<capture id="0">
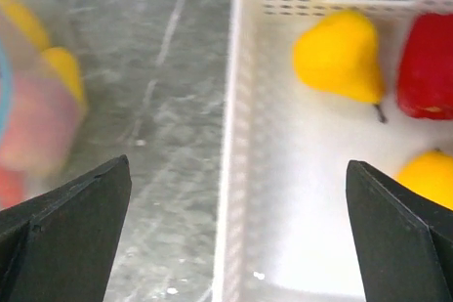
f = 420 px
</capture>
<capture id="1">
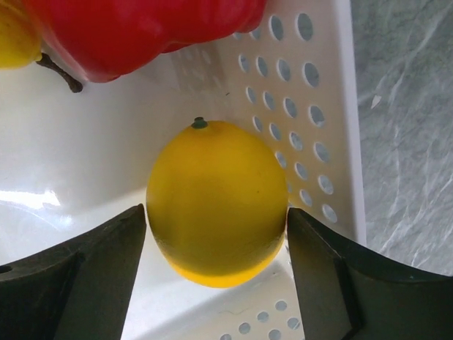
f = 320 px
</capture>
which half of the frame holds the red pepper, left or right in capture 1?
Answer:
left
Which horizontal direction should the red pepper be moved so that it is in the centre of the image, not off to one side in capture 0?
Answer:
left
